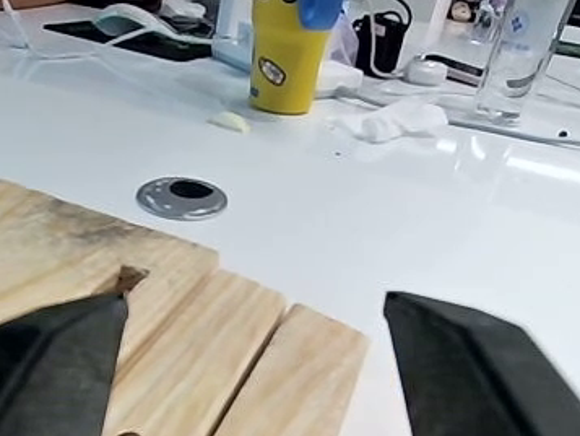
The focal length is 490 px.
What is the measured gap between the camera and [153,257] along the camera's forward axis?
0.215 m

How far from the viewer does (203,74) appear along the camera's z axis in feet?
2.083

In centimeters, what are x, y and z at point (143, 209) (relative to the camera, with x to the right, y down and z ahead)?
(-9.1, -0.6, 30.5)

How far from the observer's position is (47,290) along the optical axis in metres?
0.182

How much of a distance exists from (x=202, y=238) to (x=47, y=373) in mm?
223

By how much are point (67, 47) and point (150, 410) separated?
0.620 metres

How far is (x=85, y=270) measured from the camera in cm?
19.7

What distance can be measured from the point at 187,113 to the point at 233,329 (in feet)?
1.138

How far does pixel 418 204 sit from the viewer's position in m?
0.380

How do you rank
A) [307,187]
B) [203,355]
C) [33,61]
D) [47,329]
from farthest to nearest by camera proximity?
[33,61] > [307,187] > [203,355] > [47,329]

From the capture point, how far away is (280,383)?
165 mm

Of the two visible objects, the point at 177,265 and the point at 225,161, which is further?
the point at 225,161

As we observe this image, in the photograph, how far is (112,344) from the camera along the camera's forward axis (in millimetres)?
89

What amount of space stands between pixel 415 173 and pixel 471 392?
382 millimetres

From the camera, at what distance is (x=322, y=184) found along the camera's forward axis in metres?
0.385

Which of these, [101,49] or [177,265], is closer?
[177,265]

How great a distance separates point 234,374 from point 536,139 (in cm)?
51.3

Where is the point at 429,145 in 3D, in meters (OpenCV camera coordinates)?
(0.133, -0.067, 0.506)

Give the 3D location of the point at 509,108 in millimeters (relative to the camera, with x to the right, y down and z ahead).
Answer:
(246, -120, 615)

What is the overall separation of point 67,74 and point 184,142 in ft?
0.718

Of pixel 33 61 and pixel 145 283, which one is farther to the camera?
pixel 33 61

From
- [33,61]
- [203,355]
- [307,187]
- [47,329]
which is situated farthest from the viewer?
[33,61]

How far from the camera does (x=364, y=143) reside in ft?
1.588
